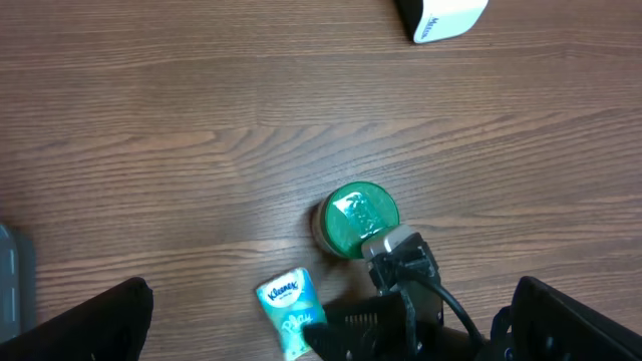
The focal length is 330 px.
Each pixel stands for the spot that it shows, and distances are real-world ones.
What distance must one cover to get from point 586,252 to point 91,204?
56.1 cm

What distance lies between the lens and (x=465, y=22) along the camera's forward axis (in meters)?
0.399

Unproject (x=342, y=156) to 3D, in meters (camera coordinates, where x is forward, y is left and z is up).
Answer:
(0.372, -0.023, 0.028)

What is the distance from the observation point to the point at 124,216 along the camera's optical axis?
32.5 cm

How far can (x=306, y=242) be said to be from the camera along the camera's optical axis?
0.347 m

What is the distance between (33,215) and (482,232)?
0.472m

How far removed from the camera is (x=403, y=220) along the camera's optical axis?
36.8 centimetres

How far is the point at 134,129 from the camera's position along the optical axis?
1.126ft

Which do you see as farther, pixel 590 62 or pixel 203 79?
pixel 590 62

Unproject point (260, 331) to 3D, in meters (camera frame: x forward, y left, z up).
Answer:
(0.323, 0.062, -0.149)

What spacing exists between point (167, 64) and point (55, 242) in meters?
0.214

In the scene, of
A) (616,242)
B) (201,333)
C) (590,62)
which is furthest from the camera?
(590,62)

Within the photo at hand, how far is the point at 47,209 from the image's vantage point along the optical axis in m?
0.316

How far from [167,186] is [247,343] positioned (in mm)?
179

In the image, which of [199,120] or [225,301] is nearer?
[225,301]

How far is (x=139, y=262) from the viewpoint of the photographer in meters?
0.319

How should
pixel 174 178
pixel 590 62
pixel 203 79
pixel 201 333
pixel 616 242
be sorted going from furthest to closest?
pixel 590 62 > pixel 616 242 > pixel 203 79 > pixel 174 178 > pixel 201 333

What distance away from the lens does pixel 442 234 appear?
37.1cm

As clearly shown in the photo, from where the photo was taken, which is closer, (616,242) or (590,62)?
(616,242)

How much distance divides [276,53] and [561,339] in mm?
380

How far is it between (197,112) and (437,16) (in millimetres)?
294

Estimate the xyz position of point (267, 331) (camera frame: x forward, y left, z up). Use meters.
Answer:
(0.324, 0.055, -0.149)

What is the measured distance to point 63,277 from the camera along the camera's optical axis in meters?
0.306
